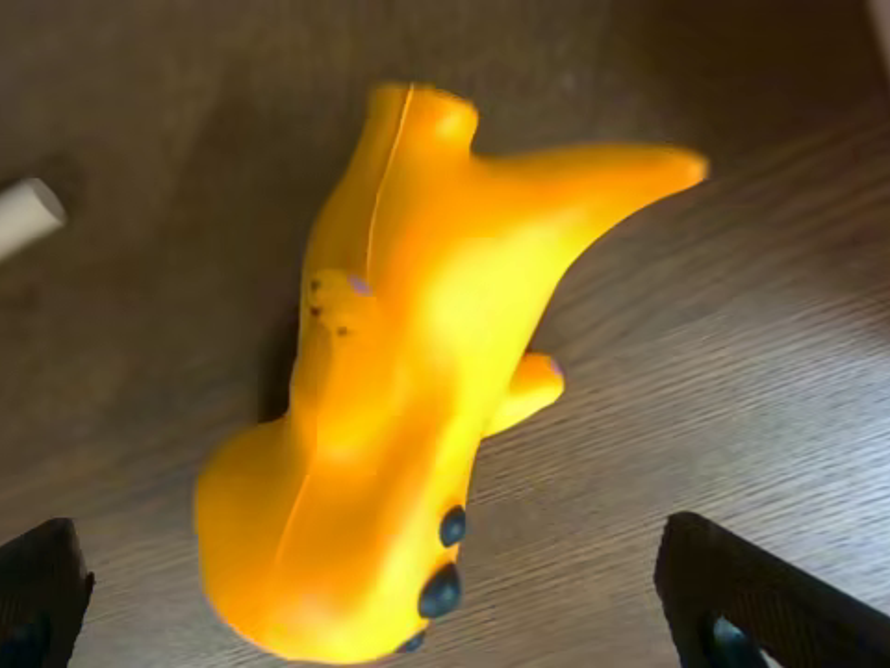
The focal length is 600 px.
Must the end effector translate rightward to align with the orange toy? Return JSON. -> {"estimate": true}
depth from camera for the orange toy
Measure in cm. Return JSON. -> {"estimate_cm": 12.5}
